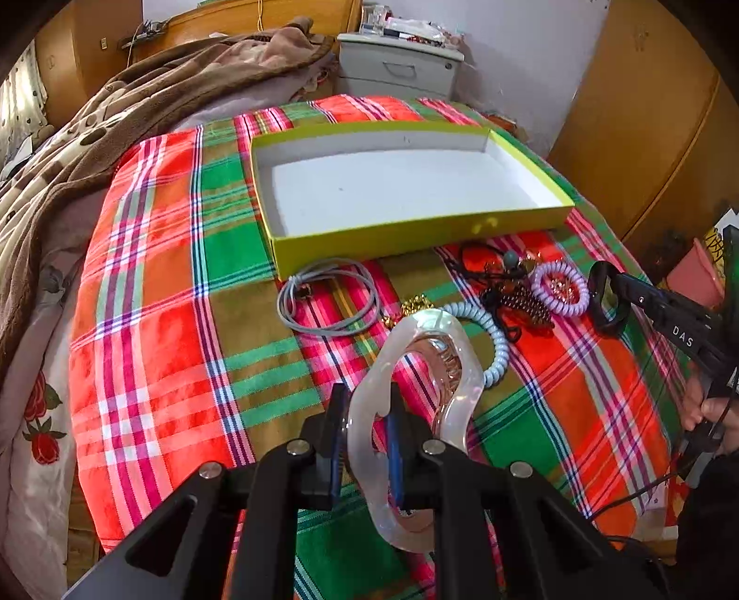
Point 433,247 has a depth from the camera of 0.198m.
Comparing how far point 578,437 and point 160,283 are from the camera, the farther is point 160,283.
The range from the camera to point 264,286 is 0.165m.
